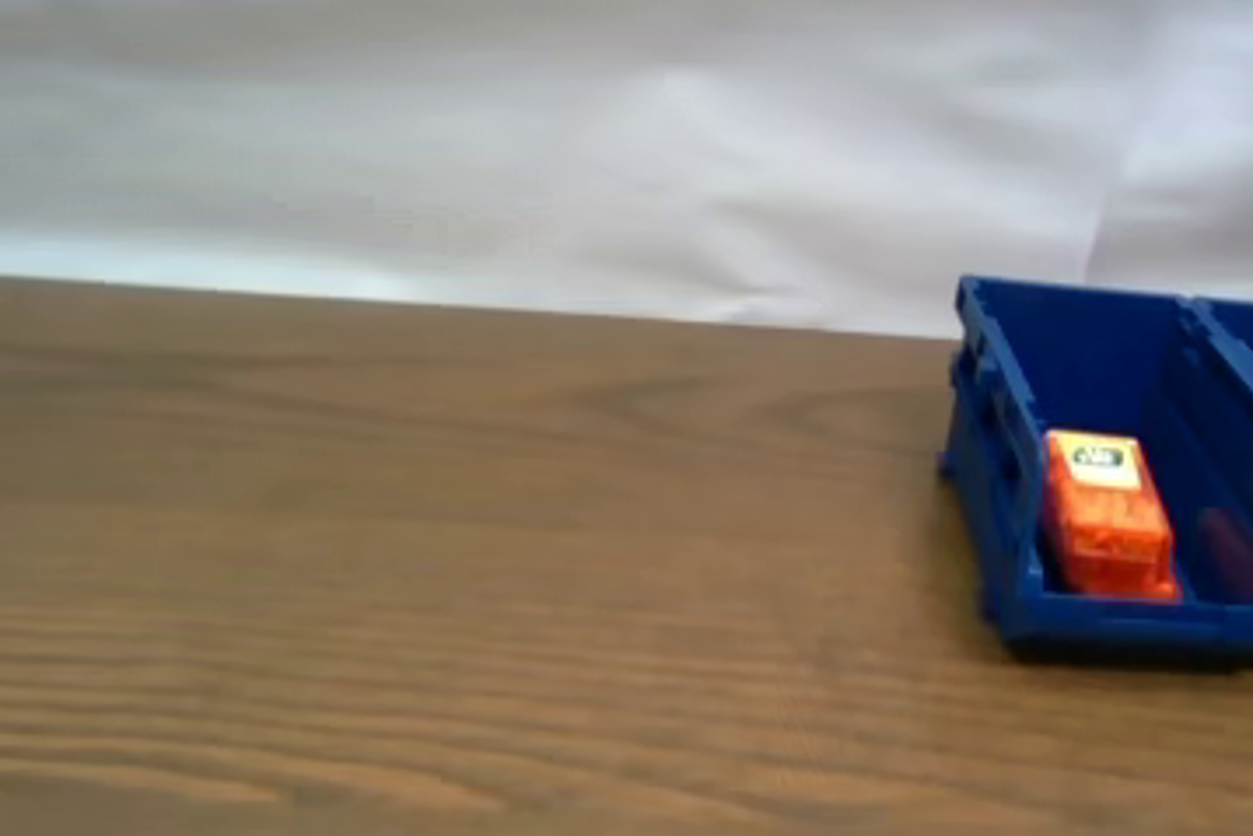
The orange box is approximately 4.2 cm in width.
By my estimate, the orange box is 39.3 cm from the camera.
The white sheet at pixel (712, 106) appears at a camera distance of 56.2 cm.
